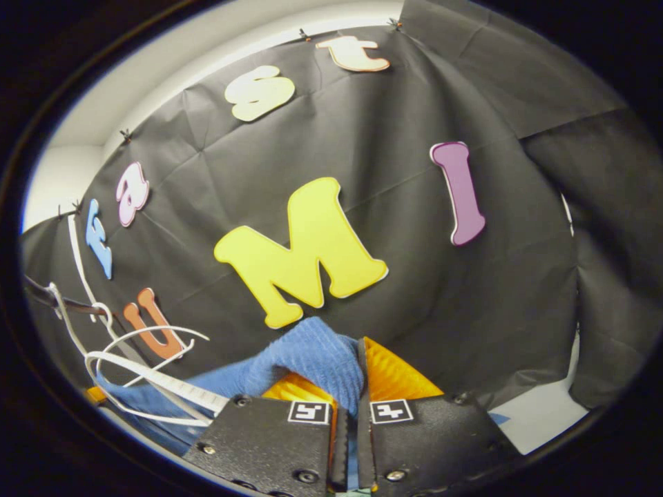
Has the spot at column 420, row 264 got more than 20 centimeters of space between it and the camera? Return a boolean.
True

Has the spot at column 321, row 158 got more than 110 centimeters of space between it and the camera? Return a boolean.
False

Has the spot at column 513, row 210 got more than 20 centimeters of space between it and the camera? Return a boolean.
True

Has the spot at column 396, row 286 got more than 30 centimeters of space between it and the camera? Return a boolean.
True

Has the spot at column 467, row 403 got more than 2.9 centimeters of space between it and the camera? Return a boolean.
True

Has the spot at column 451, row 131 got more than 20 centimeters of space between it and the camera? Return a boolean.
True

